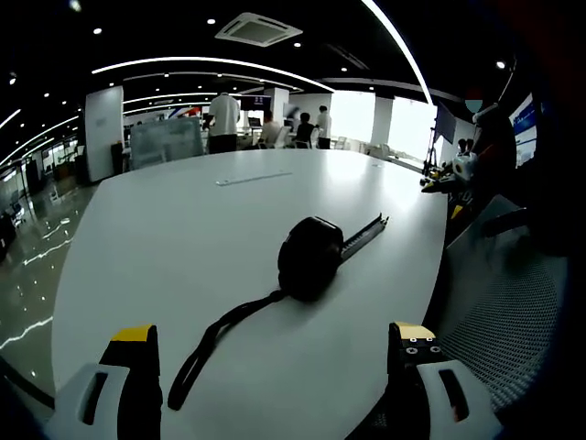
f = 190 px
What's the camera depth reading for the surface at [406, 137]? It's about 4.790 m away.
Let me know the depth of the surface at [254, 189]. About 0.506 m from the camera.
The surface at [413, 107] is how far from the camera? Depth: 4.251 m.
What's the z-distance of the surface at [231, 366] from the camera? It's roughly 0.143 m from the lens.
